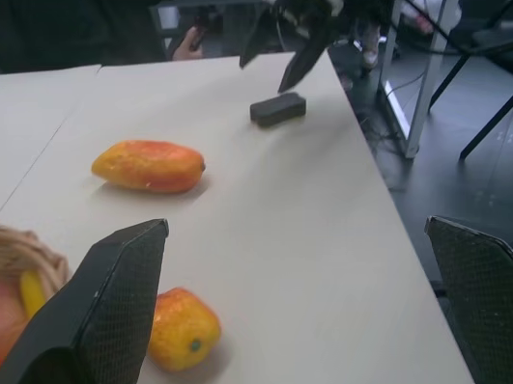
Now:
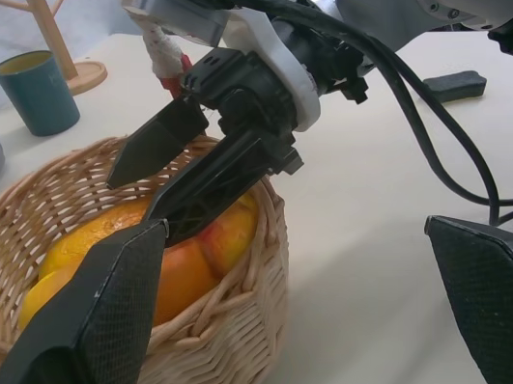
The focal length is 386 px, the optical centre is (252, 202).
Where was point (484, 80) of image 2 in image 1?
[304, 100]
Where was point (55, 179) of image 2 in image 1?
out of view
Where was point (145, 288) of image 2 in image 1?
on the gripper
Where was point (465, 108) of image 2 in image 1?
[294, 126]
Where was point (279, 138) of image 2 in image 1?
moved
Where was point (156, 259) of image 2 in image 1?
on the gripper
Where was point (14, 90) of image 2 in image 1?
out of view
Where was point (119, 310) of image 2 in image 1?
on the gripper
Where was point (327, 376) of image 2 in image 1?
out of view
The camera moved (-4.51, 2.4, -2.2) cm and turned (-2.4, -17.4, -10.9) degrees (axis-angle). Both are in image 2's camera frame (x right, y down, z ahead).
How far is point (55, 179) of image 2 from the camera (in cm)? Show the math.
In image 1: out of view, so can't triangulate
Depth by eye ≈ 30.0 cm
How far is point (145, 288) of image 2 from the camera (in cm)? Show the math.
In image 1: it moves with the camera, so can't triangulate
Depth by eye ≈ 8.5 cm
